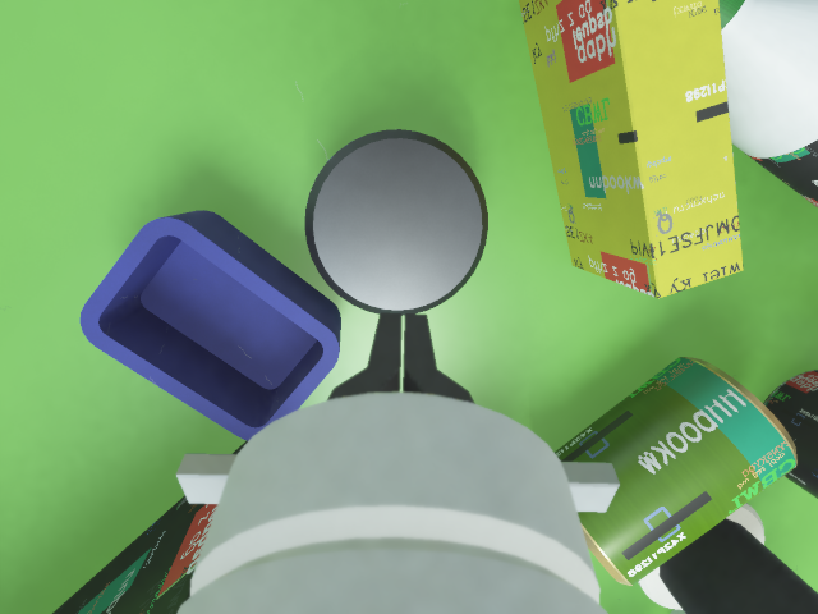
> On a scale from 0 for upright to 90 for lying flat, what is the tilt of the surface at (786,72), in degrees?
48°
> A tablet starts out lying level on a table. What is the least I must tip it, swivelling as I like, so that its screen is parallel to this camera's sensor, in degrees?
17°
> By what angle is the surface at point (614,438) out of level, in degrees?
83°
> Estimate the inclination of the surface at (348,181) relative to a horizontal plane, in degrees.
0°
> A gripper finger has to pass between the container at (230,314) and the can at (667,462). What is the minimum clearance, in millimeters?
134 millimetres
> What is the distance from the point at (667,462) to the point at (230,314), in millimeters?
230 millimetres
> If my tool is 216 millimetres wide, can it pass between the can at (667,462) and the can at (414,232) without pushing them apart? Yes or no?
No
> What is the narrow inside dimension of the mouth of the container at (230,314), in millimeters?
52 millimetres
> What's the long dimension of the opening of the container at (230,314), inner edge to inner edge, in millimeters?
83 millimetres
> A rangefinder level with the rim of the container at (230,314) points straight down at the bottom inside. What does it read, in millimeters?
41 millimetres
